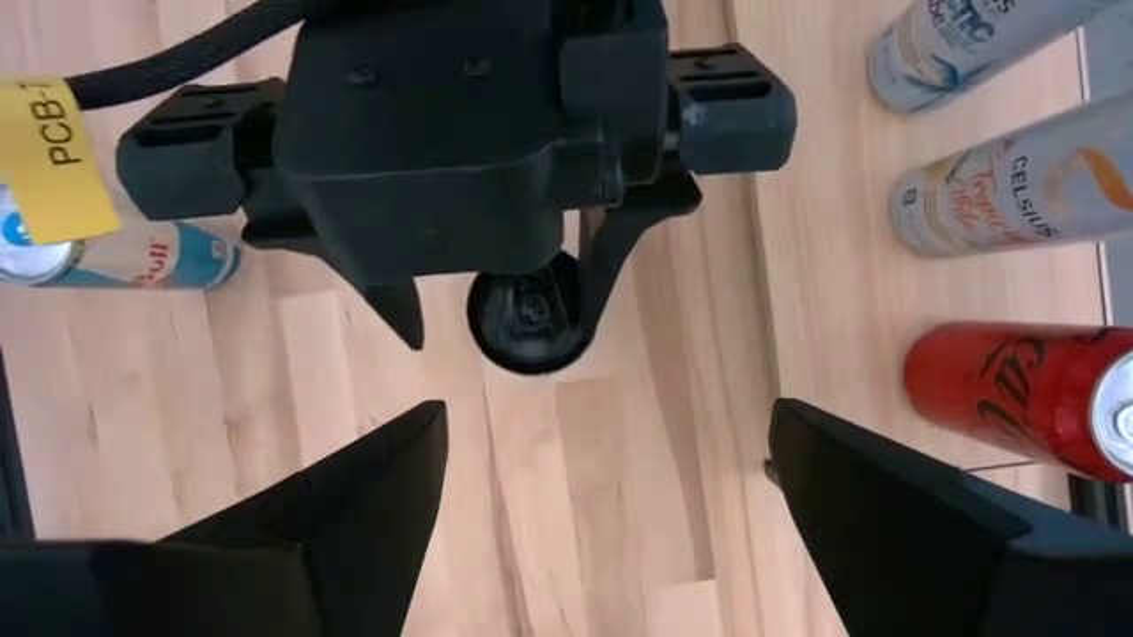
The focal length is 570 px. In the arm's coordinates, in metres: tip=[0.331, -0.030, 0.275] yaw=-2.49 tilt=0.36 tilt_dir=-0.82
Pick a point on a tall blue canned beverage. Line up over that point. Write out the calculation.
Tall blue canned beverage: at (953, 41)
Where the gripper would land: (594, 351)
Offset right in the image ≈ 0.168 m
Offset up in the image ≈ 0.152 m
Image right, in the arm's axes = (cos(yaw), sin(yaw)) = (cos(-2.49), sin(-2.49)) = (-0.795, -0.606)
Image up, in the arm's axes = (-sin(yaw), cos(yaw)) = (0.606, -0.795)
Move = offset right × image right + offset up × image up = 0.168 × (-0.795, -0.606) + 0.152 × (0.606, -0.795) = (-0.041, -0.223) m
New position = tip + move = (0.331, -0.030) + (-0.041, -0.223) = (0.290, -0.253) m
Length of the move = √((-0.041)² + (-0.223)²) = 0.227 m
Lined up already (within 0.02 m)? 0.227 ≥ 0.02, so no
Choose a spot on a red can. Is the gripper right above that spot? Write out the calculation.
Red can: at (1024, 386)
Where the gripper would land: (594, 351)
Offset right in the image ≈ 0.189 m
Offset up in the image ≈ -0.010 m
Image right, in the arm's axes = (cos(yaw), sin(yaw)) = (cos(-2.49), sin(-2.49)) = (-0.795, -0.606)
Image up, in the arm's axes = (-sin(yaw), cos(yaw)) = (0.606, -0.795)
Move = offset right × image right + offset up × image up = 0.189 × (-0.795, -0.606) + (-0.010) × (0.606, -0.795) = (-0.156, -0.107) m
New position = tip + move = (0.331, -0.030) + (-0.156, -0.107) = (0.175, -0.137) m
Length of the move = √((-0.156)² + (-0.107)²) = 0.189 m
Lined up (within 0.02 m)? 0.189 ≥ 0.02, so no
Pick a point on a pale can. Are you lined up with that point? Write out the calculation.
Pale can: at (1032, 191)
Where the gripper would land: (594, 351)
Offset right in the image ≈ 0.181 m
Offset up in the image ≈ 0.074 m
Image right, in the arm's axes = (cos(yaw), sin(yaw)) = (cos(-2.49), sin(-2.49)) = (-0.795, -0.606)
Image up, in the arm's axes = (-sin(yaw), cos(yaw)) = (0.606, -0.795)
Move = offset right × image right + offset up × image up = 0.181 × (-0.795, -0.606) + 0.074 × (0.606, -0.795) = (-0.099, -0.169) m
New position = tip + move = (0.331, -0.030) + (-0.099, -0.169) = (0.232, -0.199) m
Length of the move = √((-0.099)² + (-0.169)²) = 0.196 m
Lined up (within 0.02 m)? 0.196 ≥ 0.02, so no
